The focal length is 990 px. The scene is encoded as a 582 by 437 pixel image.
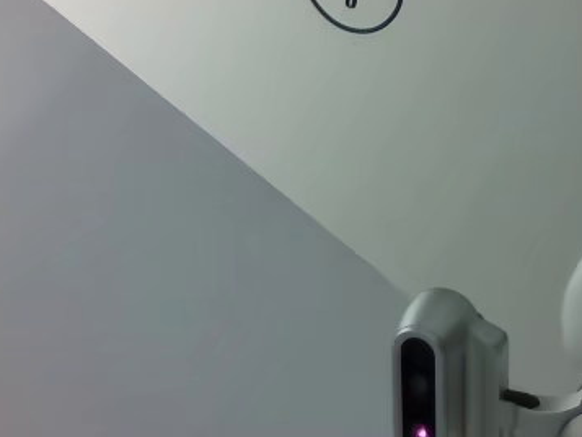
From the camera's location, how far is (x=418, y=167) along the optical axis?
231.2 cm

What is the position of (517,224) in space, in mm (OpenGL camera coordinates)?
(517, -13, -2281)

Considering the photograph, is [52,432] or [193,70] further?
[193,70]

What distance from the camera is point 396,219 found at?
7.595 feet

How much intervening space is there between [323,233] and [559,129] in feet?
5.149

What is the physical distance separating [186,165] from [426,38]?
156.5 centimetres

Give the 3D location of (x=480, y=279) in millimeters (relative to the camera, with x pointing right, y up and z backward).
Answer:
(433, -140, -2289)

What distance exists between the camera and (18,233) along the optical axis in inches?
34.15

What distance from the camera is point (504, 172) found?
2.287m

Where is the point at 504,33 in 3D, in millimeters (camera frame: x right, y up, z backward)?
(493, 429, -2299)

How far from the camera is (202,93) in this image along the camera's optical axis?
238.7cm

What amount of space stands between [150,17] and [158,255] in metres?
1.678

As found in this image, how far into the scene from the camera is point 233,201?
0.848m

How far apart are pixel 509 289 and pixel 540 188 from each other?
241 millimetres

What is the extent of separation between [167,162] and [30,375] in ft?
0.709

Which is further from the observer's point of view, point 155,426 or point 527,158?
point 527,158

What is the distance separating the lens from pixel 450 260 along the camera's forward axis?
7.541 ft

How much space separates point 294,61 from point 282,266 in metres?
1.578

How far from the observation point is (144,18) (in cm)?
242.8

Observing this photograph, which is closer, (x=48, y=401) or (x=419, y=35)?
(x=48, y=401)

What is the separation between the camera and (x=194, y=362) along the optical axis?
83.4 cm
